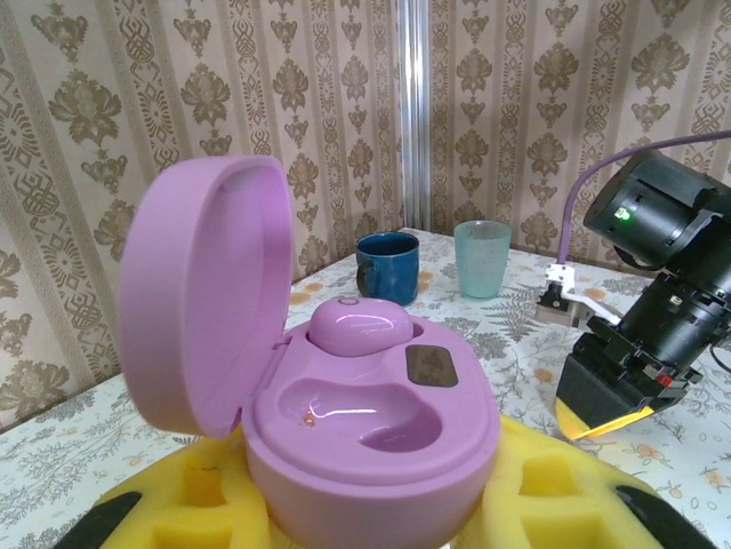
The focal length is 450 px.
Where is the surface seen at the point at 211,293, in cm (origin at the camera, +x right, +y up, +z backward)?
(-2.5, -0.3, -7.1)

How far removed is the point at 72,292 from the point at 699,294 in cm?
59.2

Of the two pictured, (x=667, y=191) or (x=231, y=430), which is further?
(x=667, y=191)

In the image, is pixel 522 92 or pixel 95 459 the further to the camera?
pixel 522 92

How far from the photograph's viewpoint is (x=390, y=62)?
0.805m

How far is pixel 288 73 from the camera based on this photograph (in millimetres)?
643

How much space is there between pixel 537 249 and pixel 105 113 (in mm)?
703

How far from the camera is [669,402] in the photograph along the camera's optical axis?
34.8cm

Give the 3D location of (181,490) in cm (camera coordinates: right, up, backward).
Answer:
(-2.7, -3.0, -6.3)

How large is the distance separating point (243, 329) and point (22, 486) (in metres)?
0.452

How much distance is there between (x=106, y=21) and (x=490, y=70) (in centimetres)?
57.4

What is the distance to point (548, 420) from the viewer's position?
42.1cm

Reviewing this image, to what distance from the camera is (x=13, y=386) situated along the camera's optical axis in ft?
1.522

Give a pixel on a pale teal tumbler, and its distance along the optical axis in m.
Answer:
(484, 259), 0.600 m

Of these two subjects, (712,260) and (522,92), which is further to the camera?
(522,92)

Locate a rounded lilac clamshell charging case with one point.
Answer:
(377,446)

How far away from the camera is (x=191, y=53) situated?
0.531 m

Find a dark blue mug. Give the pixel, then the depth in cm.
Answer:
(386, 265), 59.2 cm

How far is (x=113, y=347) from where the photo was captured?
21.12 inches

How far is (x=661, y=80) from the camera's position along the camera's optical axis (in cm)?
61.4
